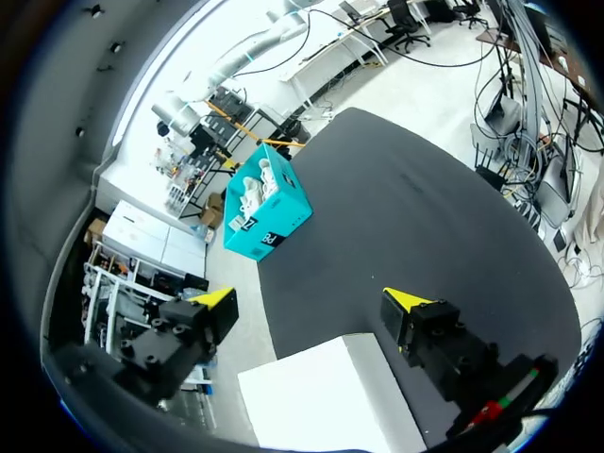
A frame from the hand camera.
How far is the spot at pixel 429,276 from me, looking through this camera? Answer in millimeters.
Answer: 330
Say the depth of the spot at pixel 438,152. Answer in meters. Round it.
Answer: 0.42
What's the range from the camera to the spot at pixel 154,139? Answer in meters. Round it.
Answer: 2.44
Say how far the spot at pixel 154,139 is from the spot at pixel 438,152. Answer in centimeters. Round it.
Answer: 379
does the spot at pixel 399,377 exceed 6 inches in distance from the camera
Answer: yes
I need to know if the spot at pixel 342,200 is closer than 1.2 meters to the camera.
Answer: yes
